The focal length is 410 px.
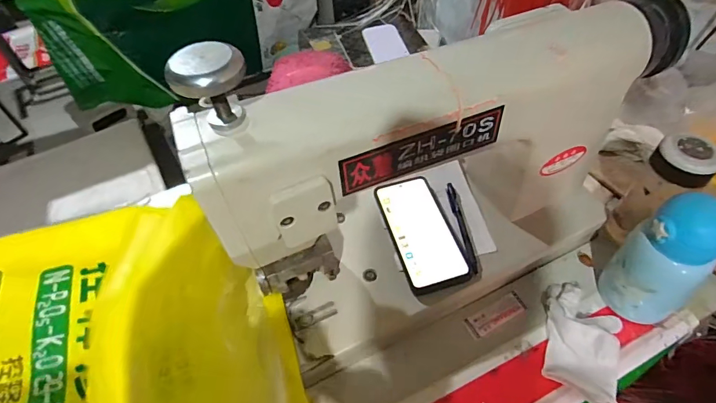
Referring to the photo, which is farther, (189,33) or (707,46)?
(189,33)

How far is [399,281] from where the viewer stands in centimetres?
49.3

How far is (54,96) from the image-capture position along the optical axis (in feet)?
7.212

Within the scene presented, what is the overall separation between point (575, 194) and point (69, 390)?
61.5 cm

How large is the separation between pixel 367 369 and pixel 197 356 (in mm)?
190

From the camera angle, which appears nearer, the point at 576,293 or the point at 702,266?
the point at 702,266

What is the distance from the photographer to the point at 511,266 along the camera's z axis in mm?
512

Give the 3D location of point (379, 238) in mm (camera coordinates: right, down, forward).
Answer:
(29, 48, 530)

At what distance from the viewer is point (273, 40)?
1750mm

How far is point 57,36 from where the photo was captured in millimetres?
1391

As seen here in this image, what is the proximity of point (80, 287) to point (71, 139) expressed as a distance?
1683 millimetres

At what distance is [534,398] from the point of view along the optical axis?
0.447m

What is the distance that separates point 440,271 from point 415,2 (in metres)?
1.466

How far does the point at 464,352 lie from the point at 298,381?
0.653 feet

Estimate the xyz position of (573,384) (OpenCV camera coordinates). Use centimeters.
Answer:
(24.5, 20.6, 45.0)

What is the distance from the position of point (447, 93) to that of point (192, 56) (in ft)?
0.645

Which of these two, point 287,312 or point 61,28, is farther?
point 61,28

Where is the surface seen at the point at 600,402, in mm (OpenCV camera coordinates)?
(261, 216, 427)

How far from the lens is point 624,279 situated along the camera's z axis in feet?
1.512

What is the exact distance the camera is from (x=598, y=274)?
53.7cm

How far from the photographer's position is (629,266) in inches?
17.73

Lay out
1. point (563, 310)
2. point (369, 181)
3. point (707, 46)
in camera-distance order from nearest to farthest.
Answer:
point (369, 181) → point (563, 310) → point (707, 46)

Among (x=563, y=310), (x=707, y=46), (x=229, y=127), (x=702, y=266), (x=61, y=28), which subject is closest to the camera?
(x=229, y=127)
